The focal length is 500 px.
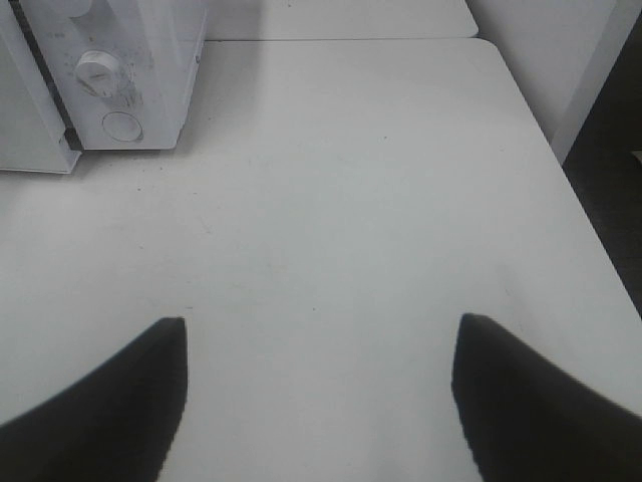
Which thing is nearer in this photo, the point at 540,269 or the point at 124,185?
the point at 540,269

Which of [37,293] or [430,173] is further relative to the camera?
[430,173]

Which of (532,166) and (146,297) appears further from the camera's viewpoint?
(532,166)

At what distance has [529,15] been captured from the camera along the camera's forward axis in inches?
25.08

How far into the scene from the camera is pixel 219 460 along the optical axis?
1.096 feet

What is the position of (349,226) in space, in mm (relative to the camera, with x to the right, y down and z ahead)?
(27, 4, 472)

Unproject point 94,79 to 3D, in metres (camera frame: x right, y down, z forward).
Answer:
(-0.194, -0.122, 0.435)

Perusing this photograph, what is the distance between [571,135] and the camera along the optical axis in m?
0.595

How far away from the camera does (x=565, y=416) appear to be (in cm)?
7.6

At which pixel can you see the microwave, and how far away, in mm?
[120, 90], 463 mm

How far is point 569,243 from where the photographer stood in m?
0.464

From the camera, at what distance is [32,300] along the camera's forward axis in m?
0.414

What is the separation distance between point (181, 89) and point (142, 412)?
1.605 ft

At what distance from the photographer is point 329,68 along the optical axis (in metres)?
0.656

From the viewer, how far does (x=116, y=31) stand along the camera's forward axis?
421 millimetres

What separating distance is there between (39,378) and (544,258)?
421 millimetres

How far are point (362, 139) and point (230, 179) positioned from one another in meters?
0.155

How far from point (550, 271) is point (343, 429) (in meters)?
0.230
